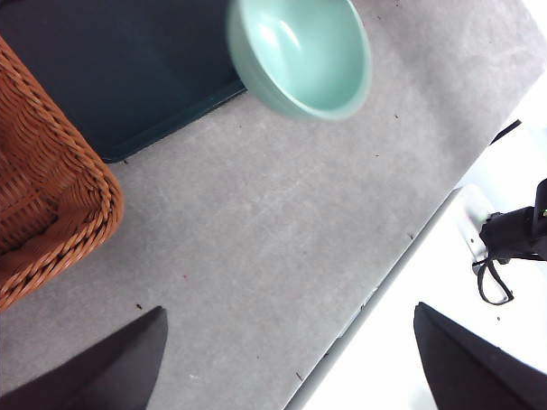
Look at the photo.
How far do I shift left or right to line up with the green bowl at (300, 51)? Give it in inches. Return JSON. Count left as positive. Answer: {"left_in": -0.3}
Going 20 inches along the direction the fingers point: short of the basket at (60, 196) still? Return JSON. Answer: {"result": false}
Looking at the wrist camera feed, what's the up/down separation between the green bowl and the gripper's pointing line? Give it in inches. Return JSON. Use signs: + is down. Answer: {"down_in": -3.3}
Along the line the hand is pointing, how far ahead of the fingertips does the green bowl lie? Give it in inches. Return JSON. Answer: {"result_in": 15.1}
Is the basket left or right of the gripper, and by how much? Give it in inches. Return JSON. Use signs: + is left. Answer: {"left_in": 6.7}
